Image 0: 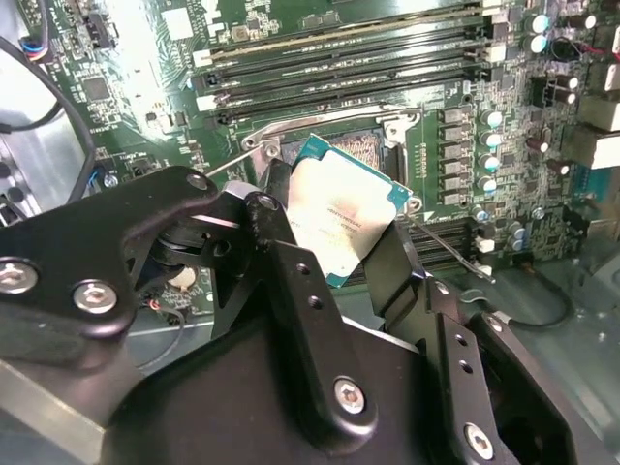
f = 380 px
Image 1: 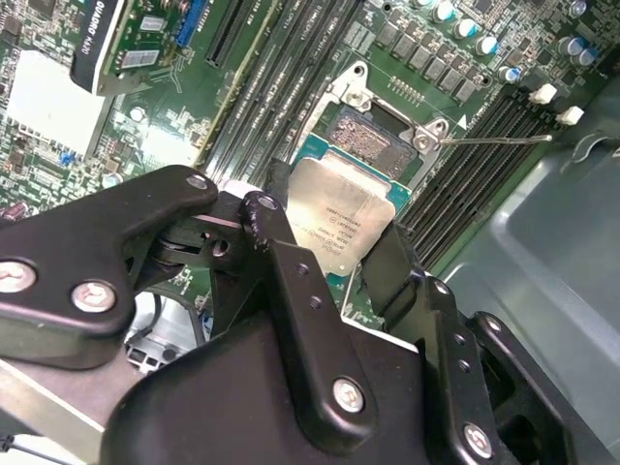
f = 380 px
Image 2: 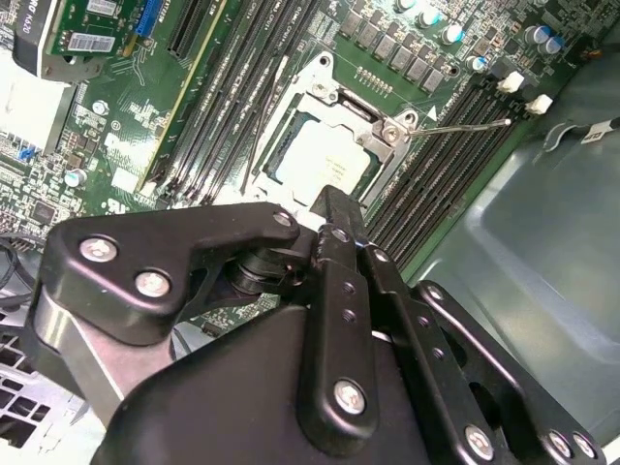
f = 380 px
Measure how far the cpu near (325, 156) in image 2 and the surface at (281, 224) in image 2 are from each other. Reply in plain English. Around 11.2 cm.
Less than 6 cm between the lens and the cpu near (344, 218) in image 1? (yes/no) no
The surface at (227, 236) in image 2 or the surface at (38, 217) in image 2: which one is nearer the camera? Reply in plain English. The surface at (227, 236) in image 2 sits closer.
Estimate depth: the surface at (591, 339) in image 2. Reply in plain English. The camera is 13.5 cm from the surface at (591, 339) in image 2.
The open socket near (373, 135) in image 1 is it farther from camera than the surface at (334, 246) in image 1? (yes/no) yes
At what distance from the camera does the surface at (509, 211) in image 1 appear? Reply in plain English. I'd estimate 23.7 cm.
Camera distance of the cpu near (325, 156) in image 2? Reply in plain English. Close to 21.7 cm.
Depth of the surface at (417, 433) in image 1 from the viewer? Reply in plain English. About 7.0 cm from the camera.
